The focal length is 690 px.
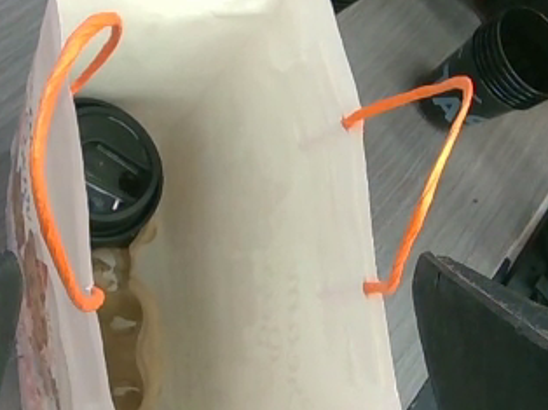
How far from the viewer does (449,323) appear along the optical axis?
13.0 centimetres

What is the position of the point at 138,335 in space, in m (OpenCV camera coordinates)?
(-0.087, 0.083, 0.437)

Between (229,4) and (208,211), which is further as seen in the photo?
(208,211)

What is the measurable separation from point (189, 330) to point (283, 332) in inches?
5.23

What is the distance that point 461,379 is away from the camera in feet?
0.41

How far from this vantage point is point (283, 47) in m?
0.34

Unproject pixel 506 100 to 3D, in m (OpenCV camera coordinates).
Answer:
(0.204, -0.092, 0.611)

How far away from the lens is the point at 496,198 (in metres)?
0.72

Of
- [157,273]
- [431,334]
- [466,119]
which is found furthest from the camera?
[466,119]

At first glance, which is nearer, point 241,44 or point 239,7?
point 239,7

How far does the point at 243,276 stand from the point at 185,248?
3.42 inches

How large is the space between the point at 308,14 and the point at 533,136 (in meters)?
0.53

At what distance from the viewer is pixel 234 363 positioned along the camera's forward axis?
416 millimetres

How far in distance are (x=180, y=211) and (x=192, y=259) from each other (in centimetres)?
3.7

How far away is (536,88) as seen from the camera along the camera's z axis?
2.094 ft

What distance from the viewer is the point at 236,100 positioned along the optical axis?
1.272 ft

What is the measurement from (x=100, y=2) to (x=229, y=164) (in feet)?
0.49

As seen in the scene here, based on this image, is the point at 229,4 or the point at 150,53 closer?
the point at 229,4

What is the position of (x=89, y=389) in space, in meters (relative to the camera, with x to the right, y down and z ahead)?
(-0.066, 0.066, 0.242)

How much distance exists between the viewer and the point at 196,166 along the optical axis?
45.4cm

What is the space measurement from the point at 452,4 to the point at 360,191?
1.761 ft

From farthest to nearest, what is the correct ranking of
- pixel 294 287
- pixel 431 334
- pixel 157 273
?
pixel 157 273
pixel 294 287
pixel 431 334

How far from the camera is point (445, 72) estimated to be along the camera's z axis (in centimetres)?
65.4
